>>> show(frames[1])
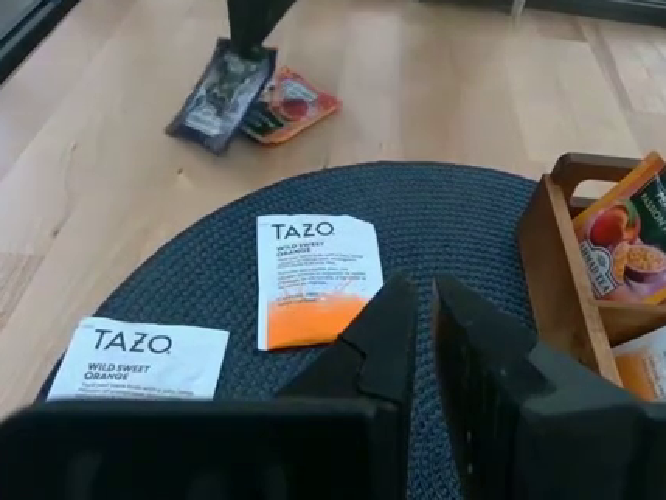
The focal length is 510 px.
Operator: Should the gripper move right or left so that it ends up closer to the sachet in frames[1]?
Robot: Left.
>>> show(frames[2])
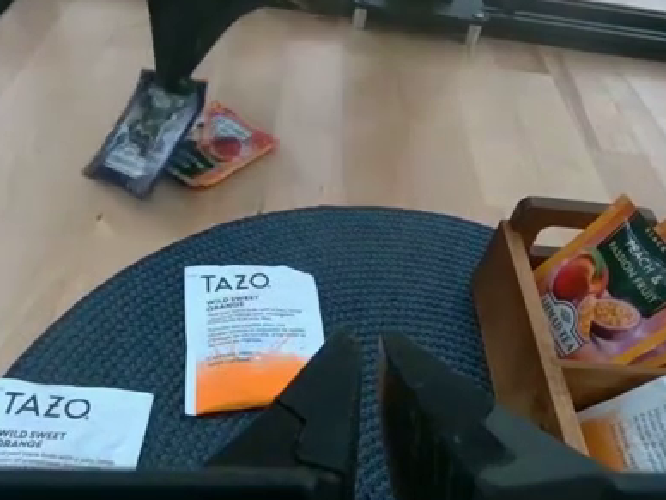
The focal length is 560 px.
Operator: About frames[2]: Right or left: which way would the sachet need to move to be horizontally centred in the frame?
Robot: Right.
